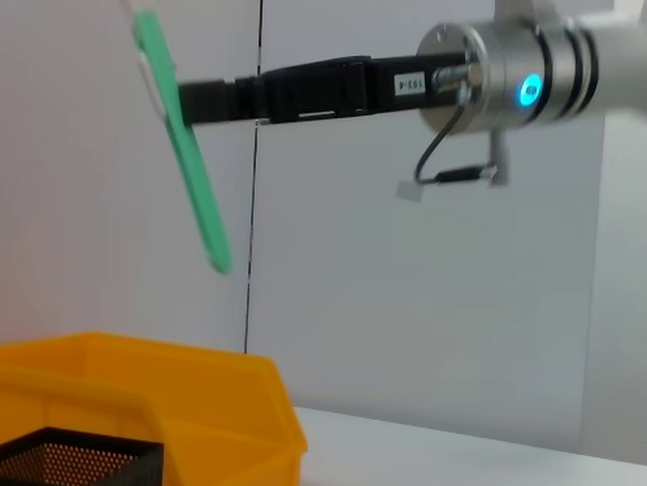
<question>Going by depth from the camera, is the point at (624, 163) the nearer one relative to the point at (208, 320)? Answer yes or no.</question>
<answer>No.</answer>
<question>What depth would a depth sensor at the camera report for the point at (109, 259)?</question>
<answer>72.9 centimeters.</answer>
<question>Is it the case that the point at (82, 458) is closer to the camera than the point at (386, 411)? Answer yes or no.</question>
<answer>Yes.</answer>
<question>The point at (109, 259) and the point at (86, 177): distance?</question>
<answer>8.0 centimeters.</answer>
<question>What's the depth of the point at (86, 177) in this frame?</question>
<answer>69.7 centimeters.</answer>
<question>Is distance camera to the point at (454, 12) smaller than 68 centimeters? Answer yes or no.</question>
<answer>No.</answer>
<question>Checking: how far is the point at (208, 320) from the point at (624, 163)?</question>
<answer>172.6 centimeters.</answer>
